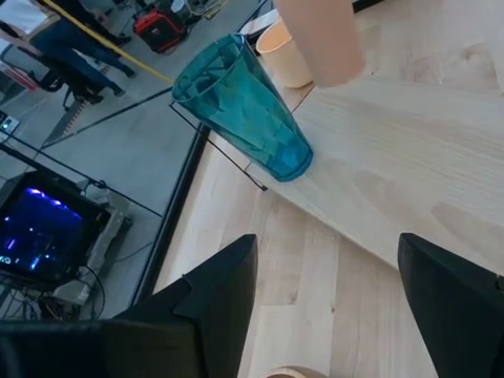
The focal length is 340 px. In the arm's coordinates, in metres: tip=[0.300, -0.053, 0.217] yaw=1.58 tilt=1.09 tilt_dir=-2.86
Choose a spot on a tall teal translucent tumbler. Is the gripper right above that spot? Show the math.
Tall teal translucent tumbler: pixel (225, 90)
Spot straight below the gripper: (434, 363)
Offset right in the image: about -0.104 m
Offset up in the image: about 0.203 m
Image right, in the arm's axes = (cos(yaw), sin(yaw)) = (cos(1.58), sin(1.58)) = (-0.009, 1.000)
Image up, in the arm's axes = (-sin(yaw), cos(yaw)) = (-1.000, -0.009)
Move = offset right * image right + offset up * image up = -0.104 * (-0.009, 1.000) + 0.203 * (-1.000, -0.009) = (-0.202, -0.106) m
Goal = tip + move = (0.300, -0.053) + (-0.202, -0.106) = (0.098, -0.159) m
Length of the move = sqrt((-0.202)^2 + (-0.106)^2) = 0.228 m
Lined up (within 0.02 m)? 0.228 >= 0.02, so no
